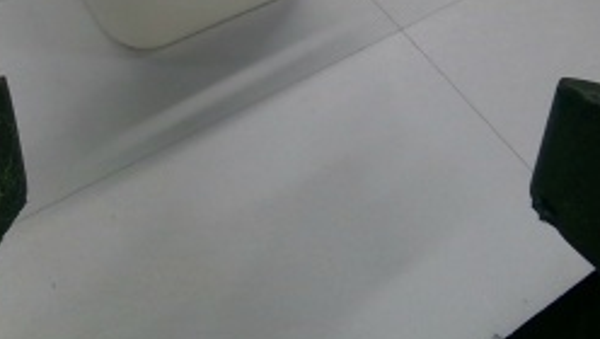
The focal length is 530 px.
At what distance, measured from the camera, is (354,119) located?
0.633 ft

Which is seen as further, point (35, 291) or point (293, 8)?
point (293, 8)

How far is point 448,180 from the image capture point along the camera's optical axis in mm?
187

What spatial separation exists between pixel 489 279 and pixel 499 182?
0.035 m

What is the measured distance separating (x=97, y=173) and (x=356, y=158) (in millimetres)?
89

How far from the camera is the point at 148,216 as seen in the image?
16.7 centimetres

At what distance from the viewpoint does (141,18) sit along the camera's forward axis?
17.4 cm

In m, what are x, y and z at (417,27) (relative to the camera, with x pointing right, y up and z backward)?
(0.047, 0.058, -0.216)

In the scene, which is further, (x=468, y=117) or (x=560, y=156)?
(x=468, y=117)

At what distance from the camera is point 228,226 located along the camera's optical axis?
16.9 centimetres

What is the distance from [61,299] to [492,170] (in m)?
0.148

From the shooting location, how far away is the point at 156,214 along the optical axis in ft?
0.549

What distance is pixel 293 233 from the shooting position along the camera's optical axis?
6.73 inches

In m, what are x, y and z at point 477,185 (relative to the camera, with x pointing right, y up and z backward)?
(0.060, -0.005, -0.188)

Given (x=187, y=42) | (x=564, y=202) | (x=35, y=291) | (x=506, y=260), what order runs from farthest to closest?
(x=187, y=42) > (x=506, y=260) > (x=35, y=291) > (x=564, y=202)

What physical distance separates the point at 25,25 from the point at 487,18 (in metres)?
0.187

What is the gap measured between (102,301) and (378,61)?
0.131 meters

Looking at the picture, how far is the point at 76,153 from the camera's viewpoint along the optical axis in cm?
17.3

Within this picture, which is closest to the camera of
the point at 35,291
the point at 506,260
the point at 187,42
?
the point at 35,291

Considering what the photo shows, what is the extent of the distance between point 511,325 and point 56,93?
17.0 cm

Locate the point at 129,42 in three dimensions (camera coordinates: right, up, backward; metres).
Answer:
(-0.063, 0.047, -0.187)

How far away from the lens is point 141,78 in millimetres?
189

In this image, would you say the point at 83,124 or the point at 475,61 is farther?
the point at 475,61
